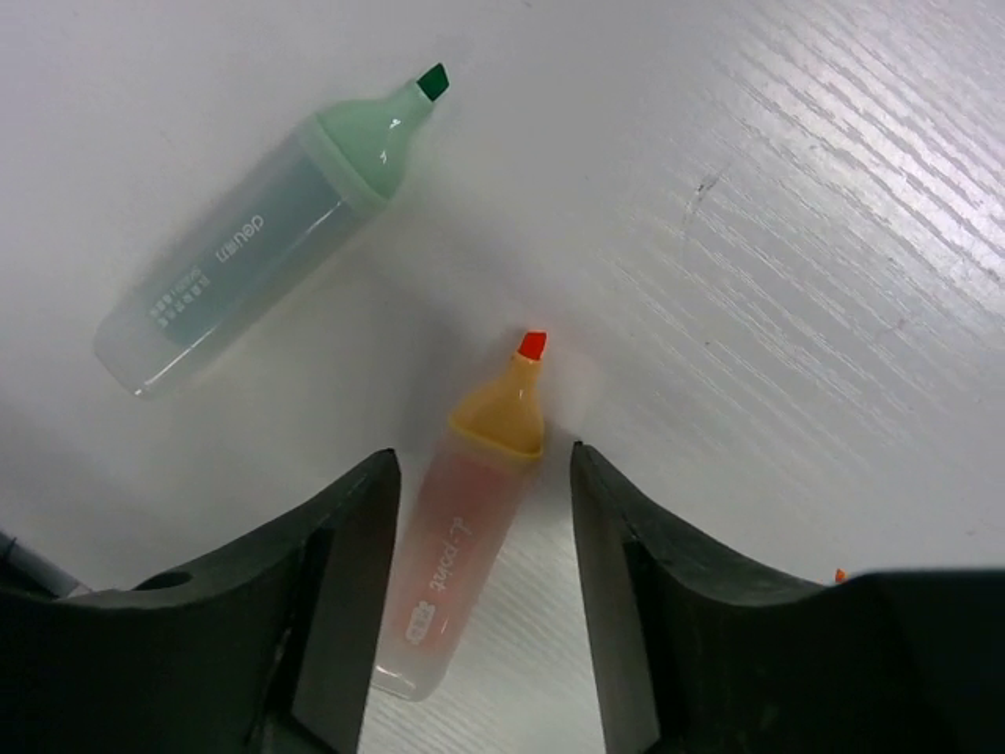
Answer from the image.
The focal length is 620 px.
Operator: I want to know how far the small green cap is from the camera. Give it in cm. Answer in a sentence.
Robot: It's 12.6 centimeters away.
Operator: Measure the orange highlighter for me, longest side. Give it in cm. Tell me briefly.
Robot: Probably 9.3 centimeters.
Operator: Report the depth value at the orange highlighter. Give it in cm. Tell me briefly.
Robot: Looks like 14.1 centimeters.
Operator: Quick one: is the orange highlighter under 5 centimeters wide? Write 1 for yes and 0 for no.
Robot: 1
